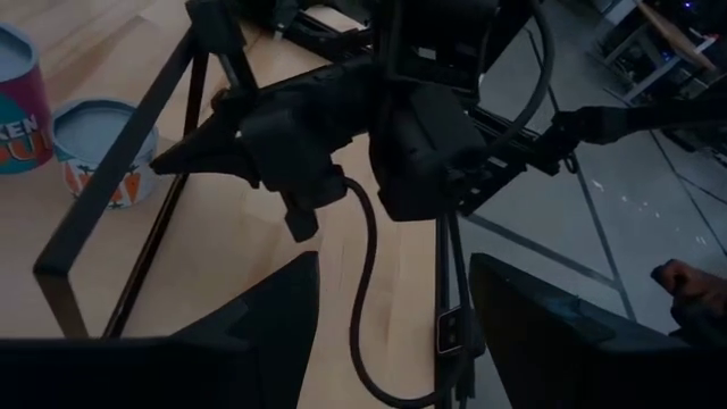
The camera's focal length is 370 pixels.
Work out how much the end effector should move sideways and vertically to point at the can located at x=26, y=147. Give it in cm.
Answer:
25.7 cm left; 0.7 cm up
Along the tool's pointing axis, how far past the tip is the can located at x=26, y=147? Give it in cm.
Answer:
16.5 cm
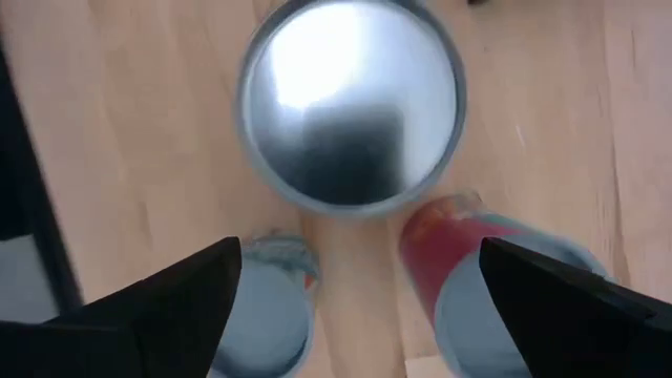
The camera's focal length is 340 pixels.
Along the tool's pointing axis, how far past the tip is the can located at x=446, y=229? Give it in cm.
Answer:
3.9 cm
